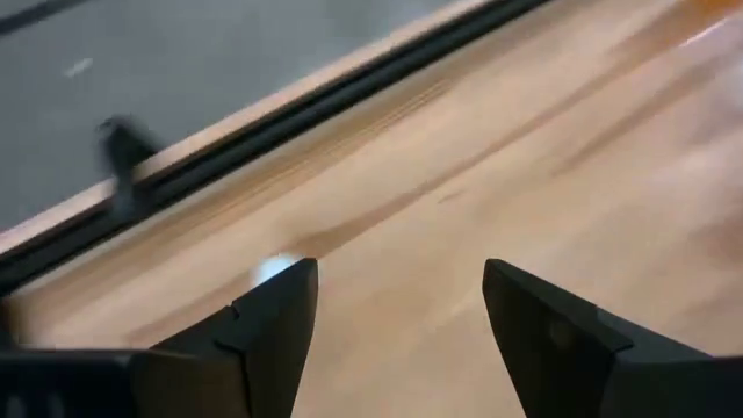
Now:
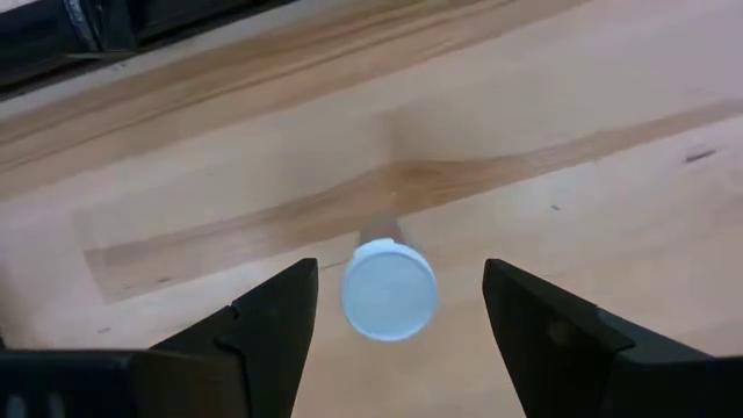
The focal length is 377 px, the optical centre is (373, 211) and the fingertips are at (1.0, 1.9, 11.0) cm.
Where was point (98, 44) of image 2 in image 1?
[132, 212]
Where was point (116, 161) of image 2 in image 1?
[137, 276]
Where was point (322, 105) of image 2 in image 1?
[247, 221]
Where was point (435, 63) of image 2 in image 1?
[303, 186]
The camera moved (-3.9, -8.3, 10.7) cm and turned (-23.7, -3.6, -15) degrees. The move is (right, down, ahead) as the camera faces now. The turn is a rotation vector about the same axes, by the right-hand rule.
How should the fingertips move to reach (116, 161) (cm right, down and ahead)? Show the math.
Same point in image 1: (137, 276)
Lens distortion: small
Without the rotation = (137, 276) rotated by (23.7, 3.6, 15) degrees = (170, 58)
Parallax in y = 58 - 161 = -103 px
Pixels from centre = 58 - 211 = -153 px
Depth = (focal length * move down - pixels from centre * move ahead) / parallax = (377 * (-8.3) - (-153) * 10.7) / (-103) = (-3129.1 - (-1637.1)) / (-103) = -1492 / (-103) = 14.5 cm
Right of the camera = (x - centre x) * depth / focal length = (116 - 373) * 14.5 / 377 = -9.9 cm
Down from the camera = (y - centre y) * depth / focal length = (161 - 211) * 14.5 / 377 = -1.9 cm
From the fingertips = (right, down, depth) - fingertips = (-9.9, -1.9, 14.5) - (1.0, 1.9, 11.0) = (-10.9, -3.8, 3.5) cm
Between the fingers? no
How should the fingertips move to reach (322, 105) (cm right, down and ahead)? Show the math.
Same point in image 1: (247, 221)
Lens distortion: small
Without the rotation = (247, 221) rotated by (23.7, 3.6, 15) degrees = (285, 27)
Parallax in y = 27 - 105 = -78 px
Pixels from centre = 27 - 211 = -184 px
Depth = (focal length * move down - pixels from centre * move ahead) / parallax = (377 * (-8.3) - (-184) * 10.7) / (-78) = (-3129.1 - (-1968.8)) / (-78) = -1160.3 / (-78) = 14.9 cm
Right of the camera = (x - centre x) * depth / focal length = (322 - 373) * 14.9 / 377 = -2.0 cm
Down from the camera = (y - centre y) * depth / focal length = (105 - 211) * 14.9 / 377 = -4.2 cm
From the fingertips = (right, down, depth) - fingertips = (-2.0, -4.2, 14.9) - (1.0, 1.9, 11.0) = (-3.0, -6.1, 3.9) cm
Between the fingers? no
